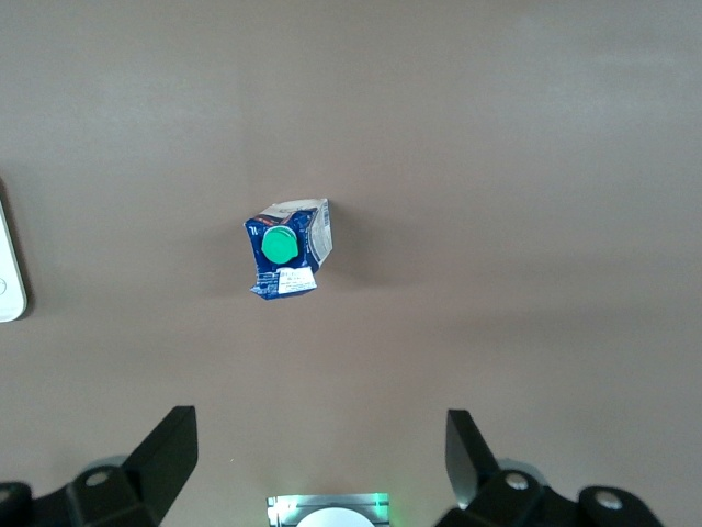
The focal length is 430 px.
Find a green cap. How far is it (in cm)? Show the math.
Position in the image: (279, 247)
Edge pixels: (280, 226), (280, 264)
Apparent span = 264 - 226 = 38 px
Real span ≈ 3.4 cm
Distance from the camera = focal length * real span / apparent span = 430 * 3.4 / 38 = 38.5 cm
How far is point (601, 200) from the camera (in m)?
0.58
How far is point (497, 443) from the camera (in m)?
0.66
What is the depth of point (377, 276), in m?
0.60
